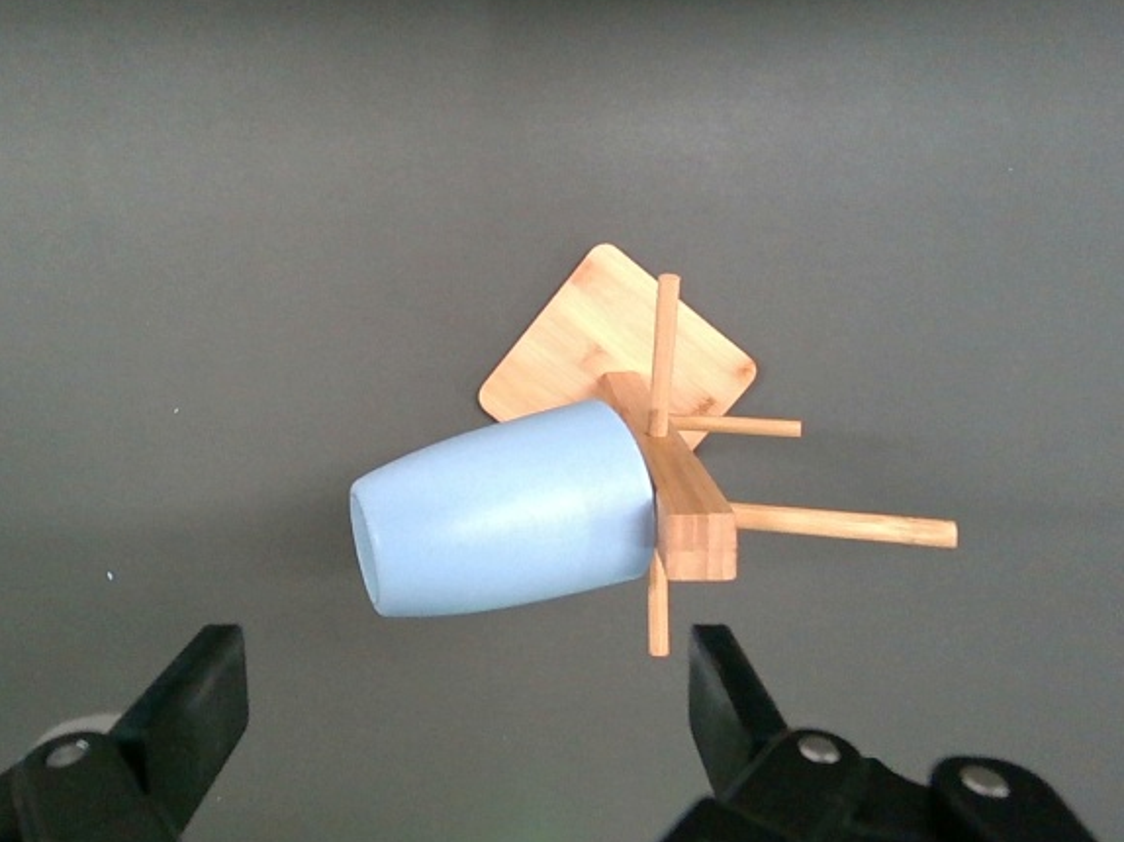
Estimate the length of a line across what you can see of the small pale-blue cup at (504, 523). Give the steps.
Physical span ≈ 6.8 cm
Opposite edges: (481, 429), (524, 602)
Span in pixels = sqrt((524 - 481)^2 + (602 - 429)^2) = 178 px
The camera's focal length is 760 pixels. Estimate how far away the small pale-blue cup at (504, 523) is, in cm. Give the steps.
Depth = focal length * physical span / span in pixels = 760 * 6.8 / 178 = 29.0 cm
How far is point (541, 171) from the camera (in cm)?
58.3
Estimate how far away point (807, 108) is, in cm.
56.7
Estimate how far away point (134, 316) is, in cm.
61.5
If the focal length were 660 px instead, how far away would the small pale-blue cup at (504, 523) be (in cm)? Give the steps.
Depth = focal length * physical span / span in pixels = 660 * 6.8 / 178 = 25.2 cm
